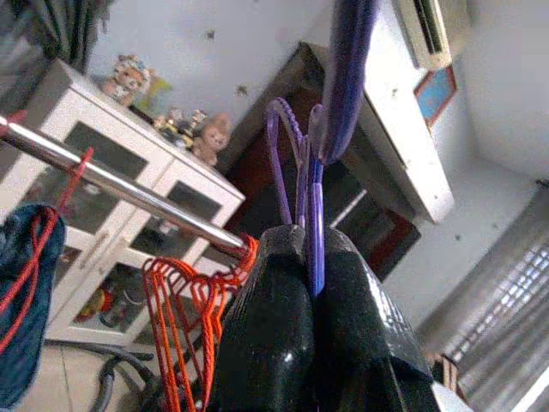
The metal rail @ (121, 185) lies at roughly 348 mm from the camera.
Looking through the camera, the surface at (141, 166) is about 1046 mm away.
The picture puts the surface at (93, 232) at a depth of 1056 mm.
